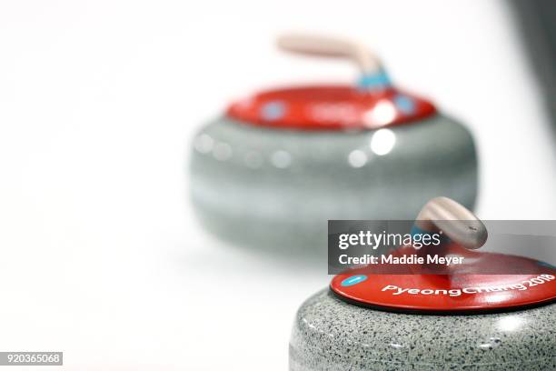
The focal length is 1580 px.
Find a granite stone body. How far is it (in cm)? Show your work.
Position in the image: (323, 177)
Edges: (190, 188), (476, 164)
Apparent size = sqrt((476 - 190)**2 + (188 - 164)**2) = 287 px
Real size ~ 28.0 cm
Distance from the camera = focal length * real size / apparent size = 1580 * 28.0 / 287 = 154.1 cm
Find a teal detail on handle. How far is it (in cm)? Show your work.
Position in the image: (374, 81)
Edges: (357, 83), (389, 79)
Apparent size = sqrt((389 - 357)**2 + (83 - 79)**2) = 32 px
Real size ~ 3.2 cm
Distance from the camera = focal length * real size / apparent size = 1580 * 3.2 / 32 = 158.0 cm
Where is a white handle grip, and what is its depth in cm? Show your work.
Position in the image: (332, 50)
Edges: (278, 37), (380, 62)
Apparent size = sqrt((380 - 278)**2 + (62 - 37)**2) = 105 px
Real size ~ 10.7 cm
Distance from the camera = focal length * real size / apparent size = 1580 * 10.7 / 105 = 161.0 cm
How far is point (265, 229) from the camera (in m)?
1.550
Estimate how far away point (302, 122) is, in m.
1.552
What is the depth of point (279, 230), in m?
1.544
